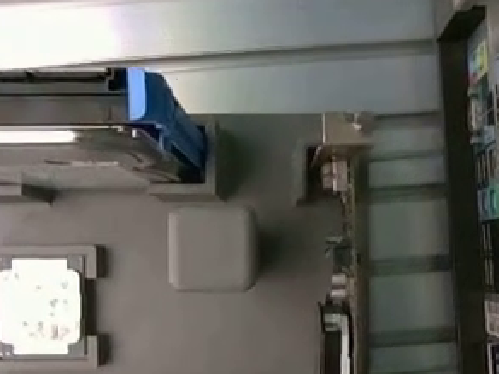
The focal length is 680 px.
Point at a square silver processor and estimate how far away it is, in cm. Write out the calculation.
Position in the image: (41, 289)
Edges: (39, 259), (41, 356)
Size in the image = sqrt((41 - 39)**2 + (356 - 259)**2) = 97 px
True size ~ 5.1 cm
Depth = focal length * true size / size in the image = 680 * 5.1 / 97 = 35.8 cm
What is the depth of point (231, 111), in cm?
36.8
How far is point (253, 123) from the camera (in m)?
0.36
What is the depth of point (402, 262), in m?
0.37
